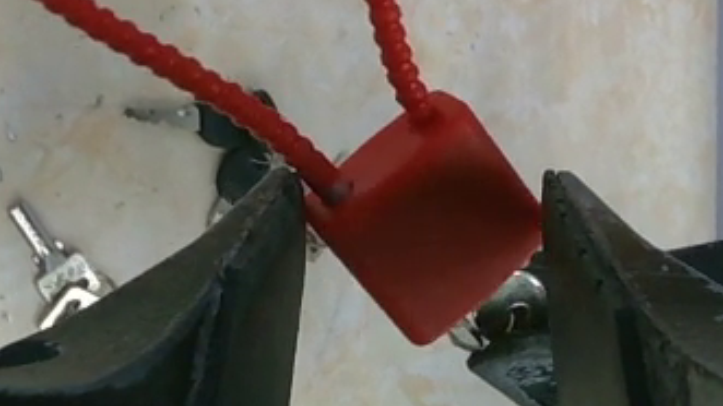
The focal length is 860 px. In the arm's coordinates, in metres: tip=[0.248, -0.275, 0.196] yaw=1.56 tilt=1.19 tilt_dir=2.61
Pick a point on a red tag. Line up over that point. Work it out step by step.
Red tag: pixel (437, 223)
Spot straight below the gripper: (427, 194)
Error right in the image: about -0.006 m
Error up in the image: about -0.004 m
Image right, in the arm's axes = (cos(yaw), sin(yaw)) = (cos(1.56), sin(1.56)) = (0.011, 1.000)
Image up, in the arm's axes = (-sin(yaw), cos(yaw)) = (-1.000, 0.011)
Move = error right * image right + error up * image up = -0.006 * (0.011, 1.000) + (-0.004) * (-1.000, 0.011) = (0.004, -0.006) m
Goal = tip + move = (0.248, -0.275) + (0.004, -0.006) = (0.252, -0.281) m
Length of the move = sqrt(0.004^2 + (-0.006)^2) = 0.007 m
Lined up to begin with (within 0.02 m)? 0.007 < 0.02, so yes
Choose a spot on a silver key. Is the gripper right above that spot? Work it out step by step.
Silver key: pixel (68, 280)
Spot straight below the gripper: (427, 194)
Error right in the image: about 0.028 m (measured parallel to the ground, though from here the point appears left of the landing spot)
Error up in the image: about -0.038 m
Image right, in the arm's axes = (cos(yaw), sin(yaw)) = (cos(1.56), sin(1.56)) = (0.011, 1.000)
Image up, in the arm's axes = (-sin(yaw), cos(yaw)) = (-1.000, 0.011)
Move = error right * image right + error up * image up = 0.028 * (0.011, 1.000) + (-0.038) * (-1.000, 0.011) = (0.038, 0.028) m
Goal = tip + move = (0.248, -0.275) + (0.038, 0.028) = (0.286, -0.247) m
Length of the move = sqrt(0.038^2 + 0.028^2) = 0.047 m
Lined up (within 0.02 m)? 0.047 >= 0.02, so no
